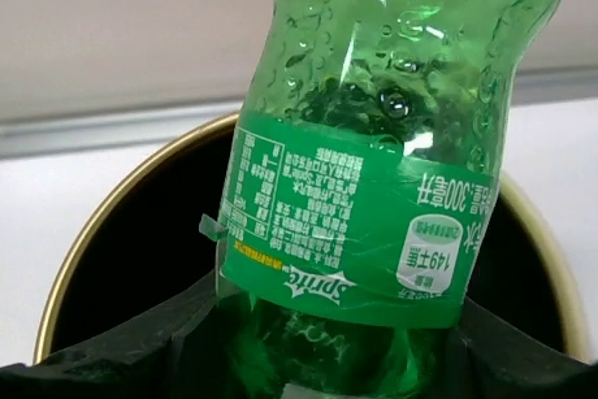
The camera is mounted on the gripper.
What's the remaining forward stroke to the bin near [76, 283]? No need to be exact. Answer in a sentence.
The approach-axis offset between the TCP and the bin near [76, 283] is 3 cm.
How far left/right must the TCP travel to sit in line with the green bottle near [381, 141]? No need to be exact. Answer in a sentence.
The left-right offset of the green bottle near [381, 141] with respect to the end effector is 1 cm to the right.
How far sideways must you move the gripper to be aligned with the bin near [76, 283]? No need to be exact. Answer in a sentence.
The lateral offset of the bin near [76, 283] from the gripper fingertips is 11 cm to the left.
